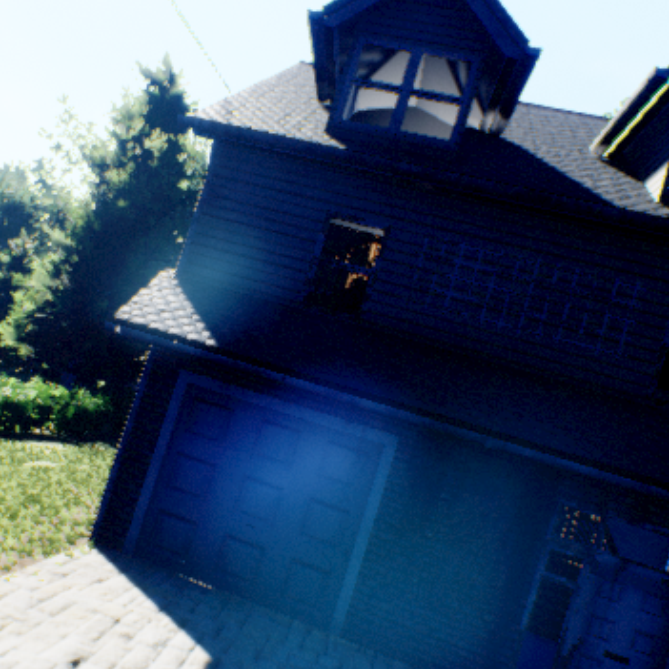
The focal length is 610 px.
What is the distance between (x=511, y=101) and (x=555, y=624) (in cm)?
1063

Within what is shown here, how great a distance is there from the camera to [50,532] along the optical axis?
340 inches

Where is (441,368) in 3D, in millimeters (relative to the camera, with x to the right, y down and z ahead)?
(1413, 502, 8857)

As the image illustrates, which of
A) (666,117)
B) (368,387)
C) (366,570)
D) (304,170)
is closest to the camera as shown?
(368,387)

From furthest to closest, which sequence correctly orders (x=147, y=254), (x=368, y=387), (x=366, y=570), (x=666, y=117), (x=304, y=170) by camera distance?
(x=147, y=254)
(x=666, y=117)
(x=304, y=170)
(x=366, y=570)
(x=368, y=387)

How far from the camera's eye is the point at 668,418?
8.94 metres

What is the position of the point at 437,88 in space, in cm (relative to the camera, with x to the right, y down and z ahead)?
(186, -471, 1248)

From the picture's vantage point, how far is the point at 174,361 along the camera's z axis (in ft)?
31.0

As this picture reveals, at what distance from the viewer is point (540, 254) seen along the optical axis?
9532 mm

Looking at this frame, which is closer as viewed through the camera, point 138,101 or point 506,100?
point 506,100

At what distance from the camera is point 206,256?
31.8 ft

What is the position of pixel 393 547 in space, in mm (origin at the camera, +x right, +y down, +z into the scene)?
(790, 3091, 8885)

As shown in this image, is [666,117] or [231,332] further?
[666,117]

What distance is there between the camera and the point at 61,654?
5317 mm

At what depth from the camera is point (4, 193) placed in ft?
218

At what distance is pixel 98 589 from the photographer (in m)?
7.16

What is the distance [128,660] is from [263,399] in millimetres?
4342

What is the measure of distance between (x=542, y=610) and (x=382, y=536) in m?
7.23

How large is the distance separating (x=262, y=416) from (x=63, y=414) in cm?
1858

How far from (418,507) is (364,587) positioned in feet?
4.55

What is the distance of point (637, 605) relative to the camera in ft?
28.9

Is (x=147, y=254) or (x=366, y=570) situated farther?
(x=147, y=254)

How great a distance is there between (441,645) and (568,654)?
64.4 inches
